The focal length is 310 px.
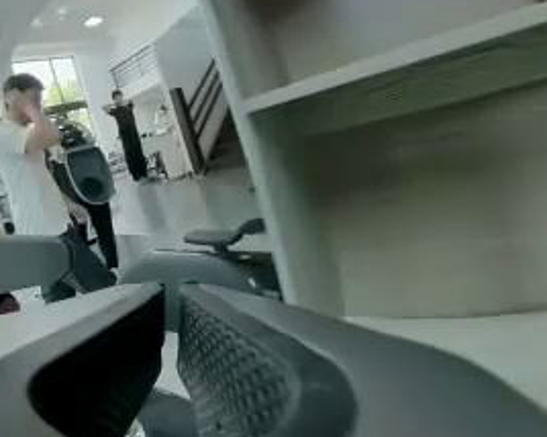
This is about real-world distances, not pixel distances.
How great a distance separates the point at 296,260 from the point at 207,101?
450.6cm

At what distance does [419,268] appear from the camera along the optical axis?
42.3 centimetres

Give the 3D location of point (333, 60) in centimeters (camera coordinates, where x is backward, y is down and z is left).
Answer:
(-34.2, -18.0, -8.0)

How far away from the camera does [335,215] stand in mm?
437

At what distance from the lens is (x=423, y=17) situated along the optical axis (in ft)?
0.938

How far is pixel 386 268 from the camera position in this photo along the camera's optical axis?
0.442 m

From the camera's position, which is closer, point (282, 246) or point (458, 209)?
point (282, 246)

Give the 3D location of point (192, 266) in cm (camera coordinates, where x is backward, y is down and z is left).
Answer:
(-64.2, 10.4, 16.2)

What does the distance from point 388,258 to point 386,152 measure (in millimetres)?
143

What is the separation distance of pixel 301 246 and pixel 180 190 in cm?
390.4

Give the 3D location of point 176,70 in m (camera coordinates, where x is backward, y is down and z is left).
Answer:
(-3.948, -2.117, 1.338)

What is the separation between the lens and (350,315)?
0.497 metres

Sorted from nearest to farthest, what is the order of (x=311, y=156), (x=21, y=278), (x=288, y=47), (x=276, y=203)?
(x=21, y=278) < (x=276, y=203) < (x=288, y=47) < (x=311, y=156)

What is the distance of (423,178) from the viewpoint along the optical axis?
371mm

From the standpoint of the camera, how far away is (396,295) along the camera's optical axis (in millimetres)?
452

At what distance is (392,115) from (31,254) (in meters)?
0.359

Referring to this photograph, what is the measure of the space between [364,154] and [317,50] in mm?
138

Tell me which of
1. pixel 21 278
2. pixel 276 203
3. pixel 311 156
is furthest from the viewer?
pixel 311 156

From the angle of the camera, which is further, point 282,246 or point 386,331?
point 386,331

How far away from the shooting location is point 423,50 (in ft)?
0.652

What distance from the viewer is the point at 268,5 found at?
0.333 meters

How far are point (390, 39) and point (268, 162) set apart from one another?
0.195 m
